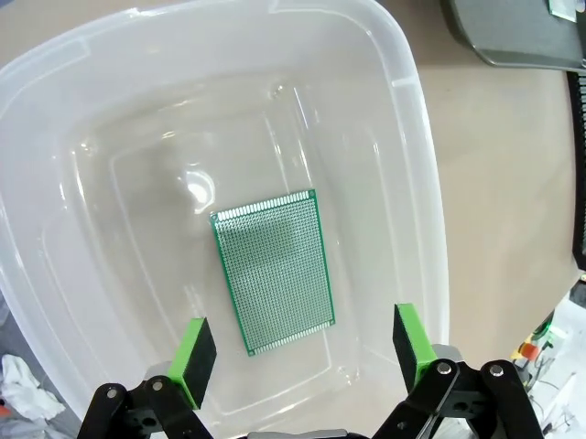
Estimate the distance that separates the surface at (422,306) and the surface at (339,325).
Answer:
Just about 10 cm.
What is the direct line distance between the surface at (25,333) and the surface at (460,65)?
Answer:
About 40 cm, straight-line.
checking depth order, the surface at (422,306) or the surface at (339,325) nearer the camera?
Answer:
Pretty sure it's the surface at (422,306).
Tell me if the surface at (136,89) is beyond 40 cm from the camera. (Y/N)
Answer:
N
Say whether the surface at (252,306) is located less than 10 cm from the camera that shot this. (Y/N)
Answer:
N
